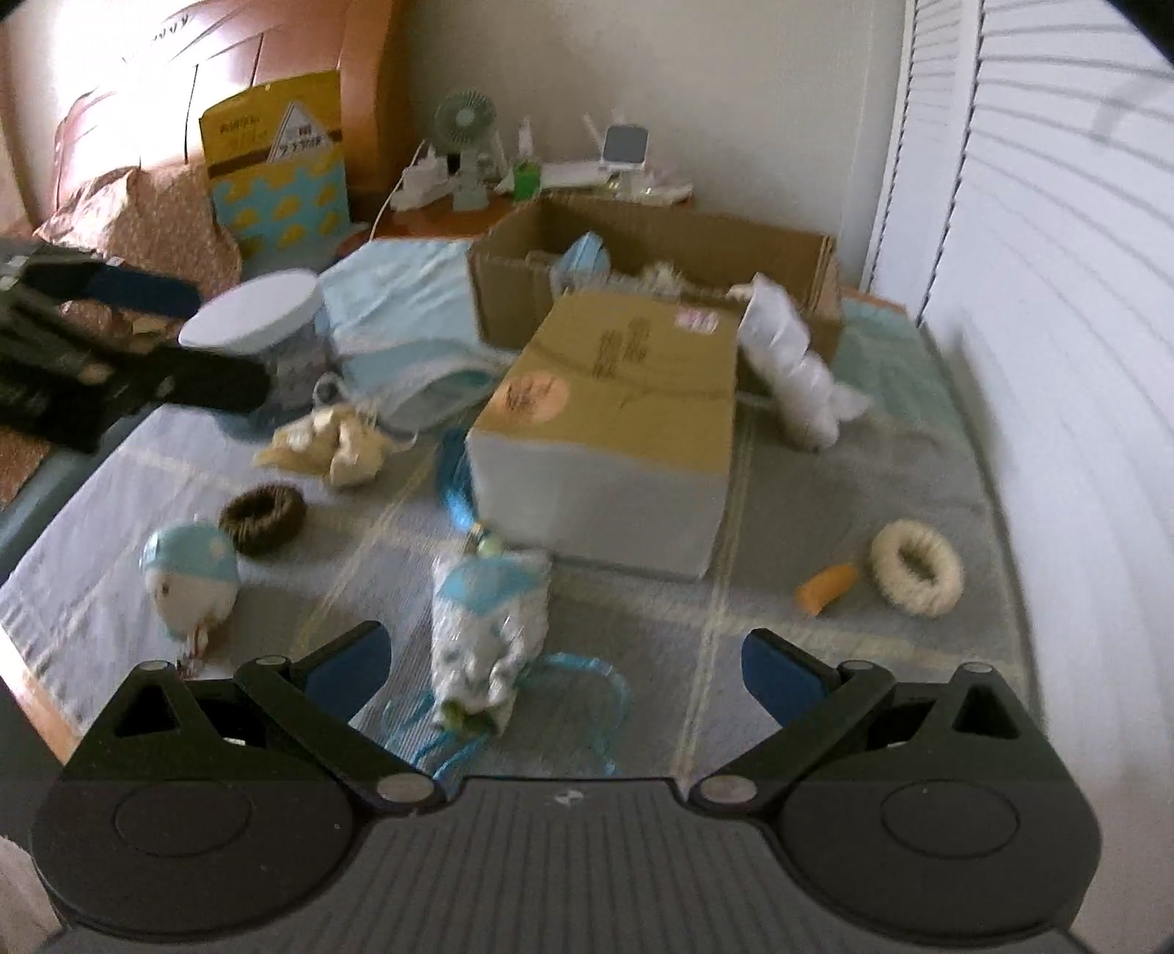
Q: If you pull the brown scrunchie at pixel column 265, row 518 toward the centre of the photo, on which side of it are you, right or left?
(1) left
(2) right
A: (2)
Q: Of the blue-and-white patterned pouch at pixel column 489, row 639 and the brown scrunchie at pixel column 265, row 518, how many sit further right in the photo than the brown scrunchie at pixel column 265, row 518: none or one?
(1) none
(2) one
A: (2)
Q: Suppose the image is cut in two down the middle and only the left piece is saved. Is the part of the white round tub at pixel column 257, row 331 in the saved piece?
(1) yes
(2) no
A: (1)
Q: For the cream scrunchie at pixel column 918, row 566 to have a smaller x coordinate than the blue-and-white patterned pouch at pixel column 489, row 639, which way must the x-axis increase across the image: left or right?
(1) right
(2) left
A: (2)
